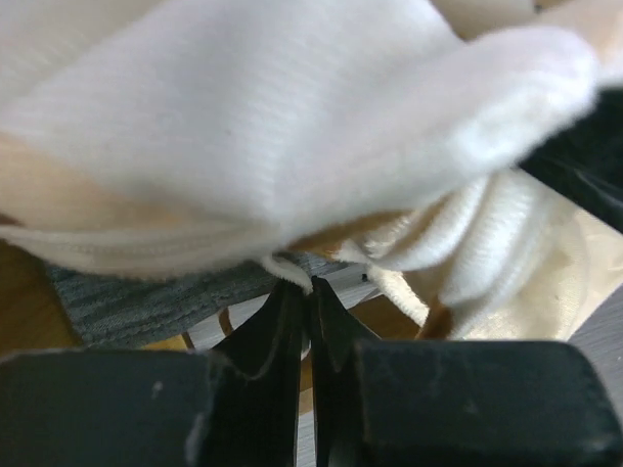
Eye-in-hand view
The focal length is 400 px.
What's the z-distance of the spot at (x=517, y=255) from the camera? 0.112 m
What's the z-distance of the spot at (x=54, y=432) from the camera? 0.030 m
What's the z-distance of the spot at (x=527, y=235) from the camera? 0.109 m
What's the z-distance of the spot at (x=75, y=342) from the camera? 0.144 m
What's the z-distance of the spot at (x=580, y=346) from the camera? 0.296 m
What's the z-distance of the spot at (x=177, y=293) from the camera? 0.152 m
